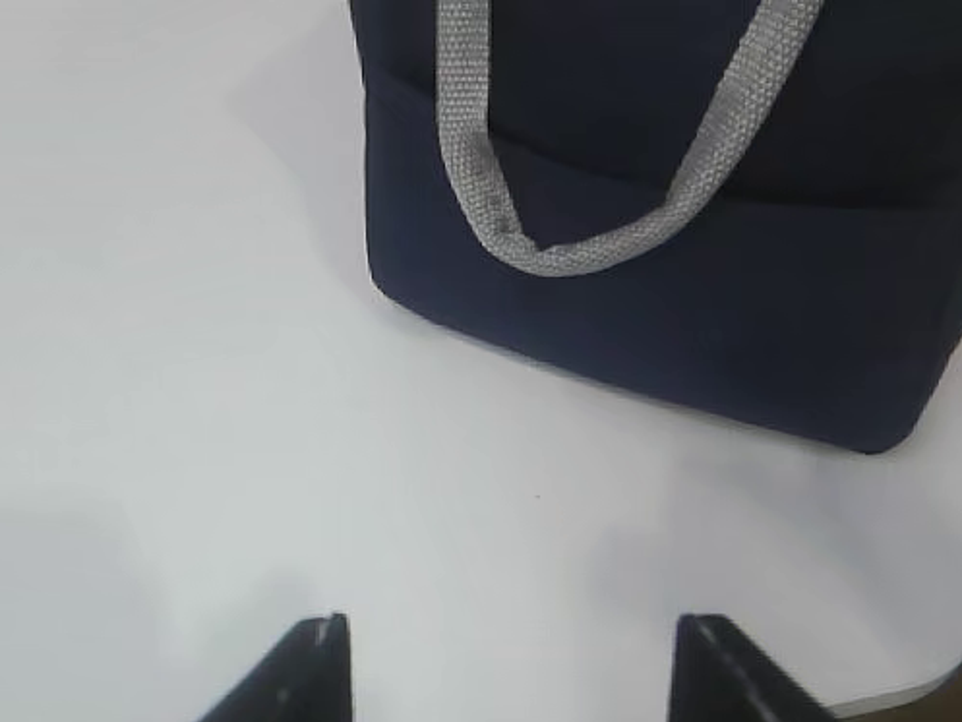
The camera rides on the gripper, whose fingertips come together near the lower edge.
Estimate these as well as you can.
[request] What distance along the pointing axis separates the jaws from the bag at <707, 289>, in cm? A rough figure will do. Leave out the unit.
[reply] 19
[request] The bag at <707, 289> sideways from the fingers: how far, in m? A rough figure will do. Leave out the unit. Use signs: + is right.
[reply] +0.06
